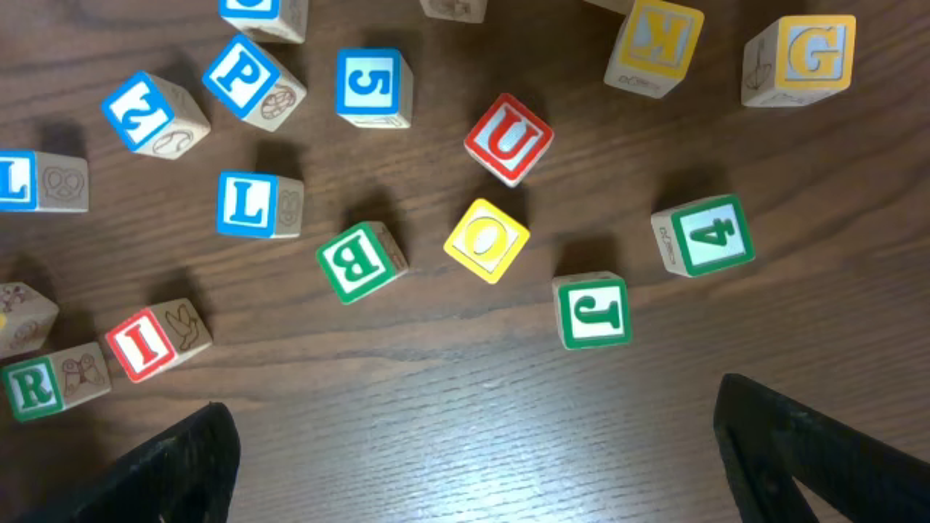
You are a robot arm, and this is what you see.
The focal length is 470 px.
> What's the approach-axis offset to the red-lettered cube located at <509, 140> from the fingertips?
144 mm.
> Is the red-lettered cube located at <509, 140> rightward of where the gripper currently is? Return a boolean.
True
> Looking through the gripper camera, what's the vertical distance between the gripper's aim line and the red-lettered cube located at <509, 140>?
Up 32 mm.
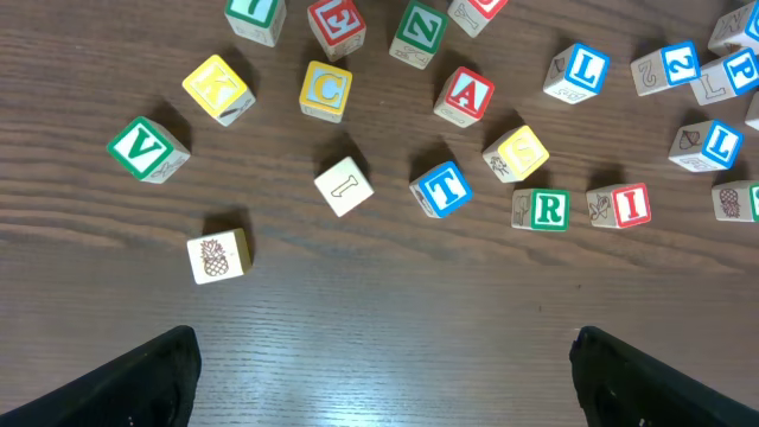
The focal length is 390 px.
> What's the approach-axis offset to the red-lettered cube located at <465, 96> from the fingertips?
207 mm.
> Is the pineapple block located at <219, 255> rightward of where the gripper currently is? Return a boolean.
False
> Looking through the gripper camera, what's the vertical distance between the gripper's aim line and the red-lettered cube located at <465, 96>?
Up 27 mm.
